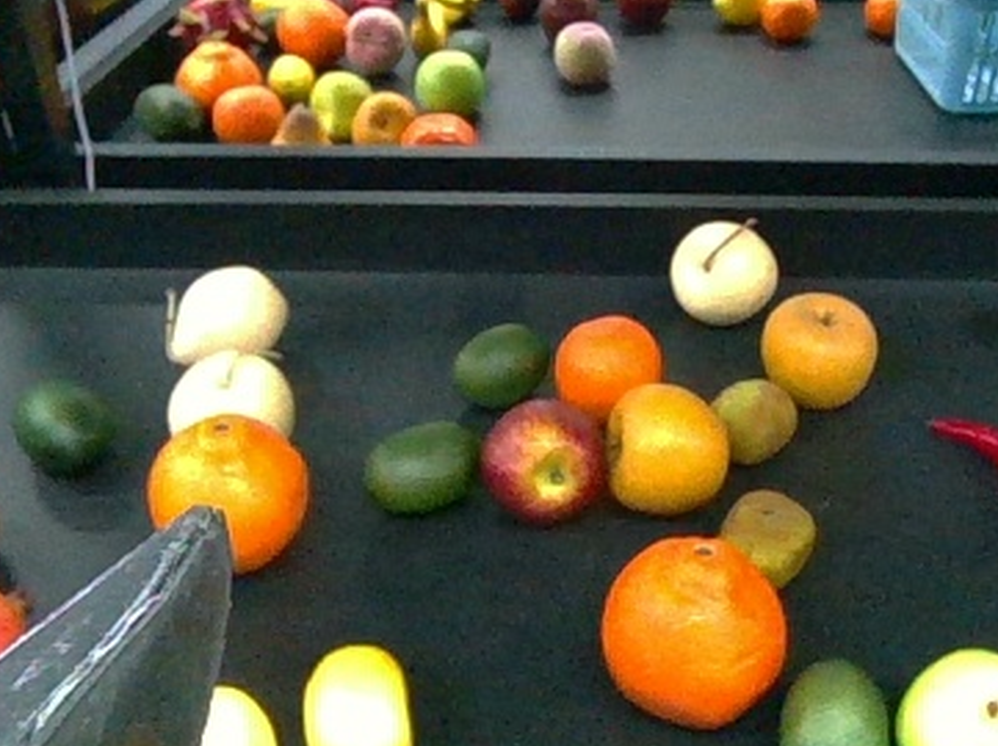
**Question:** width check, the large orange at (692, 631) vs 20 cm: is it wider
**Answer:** nope

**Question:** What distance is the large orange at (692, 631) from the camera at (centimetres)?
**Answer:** The depth of the large orange at (692, 631) is 56.5 cm.

